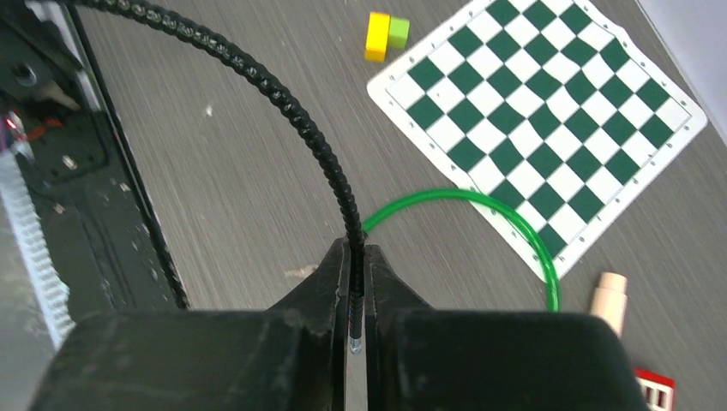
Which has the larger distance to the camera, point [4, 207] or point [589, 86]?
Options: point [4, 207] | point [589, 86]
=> point [589, 86]
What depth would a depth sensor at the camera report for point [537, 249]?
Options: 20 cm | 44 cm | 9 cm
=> 44 cm
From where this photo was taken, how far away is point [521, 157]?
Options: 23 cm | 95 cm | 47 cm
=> 47 cm
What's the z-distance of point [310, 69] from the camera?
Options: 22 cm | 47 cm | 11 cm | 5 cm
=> 47 cm
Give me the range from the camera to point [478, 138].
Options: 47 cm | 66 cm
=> 47 cm
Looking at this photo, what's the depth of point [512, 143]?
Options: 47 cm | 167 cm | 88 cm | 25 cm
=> 47 cm
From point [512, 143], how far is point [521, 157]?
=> 2 cm.
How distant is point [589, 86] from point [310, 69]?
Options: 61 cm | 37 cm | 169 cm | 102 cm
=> 37 cm
